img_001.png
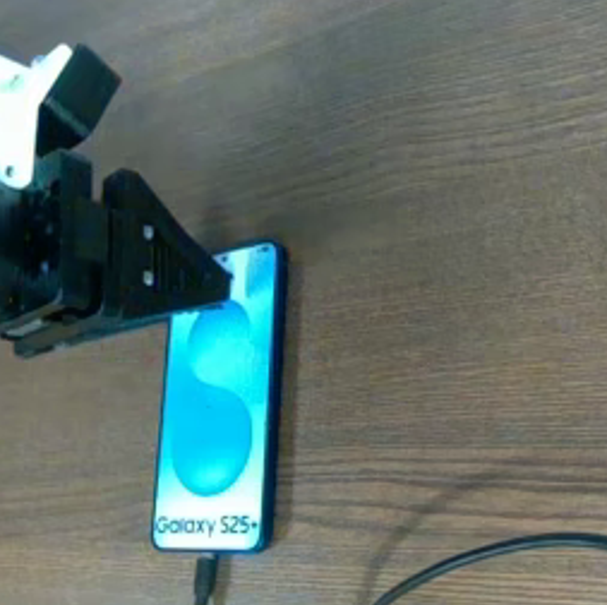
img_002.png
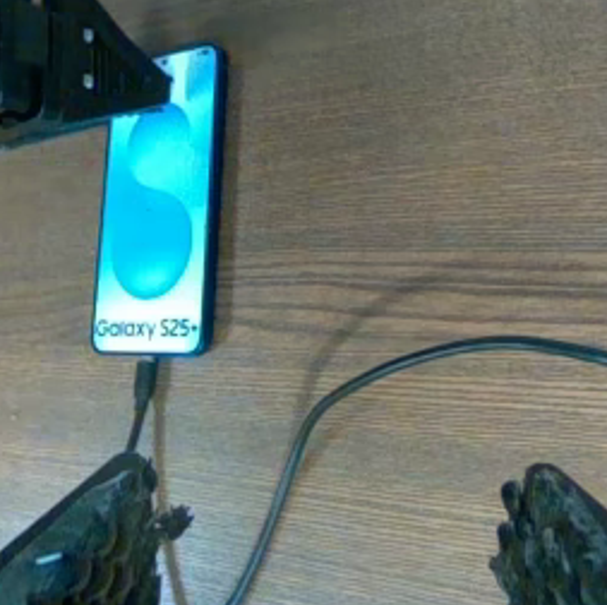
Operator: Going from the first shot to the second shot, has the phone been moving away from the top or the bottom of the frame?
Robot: the bottom
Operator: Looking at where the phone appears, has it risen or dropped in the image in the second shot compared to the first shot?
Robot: risen
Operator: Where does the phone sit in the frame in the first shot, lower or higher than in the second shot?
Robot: lower
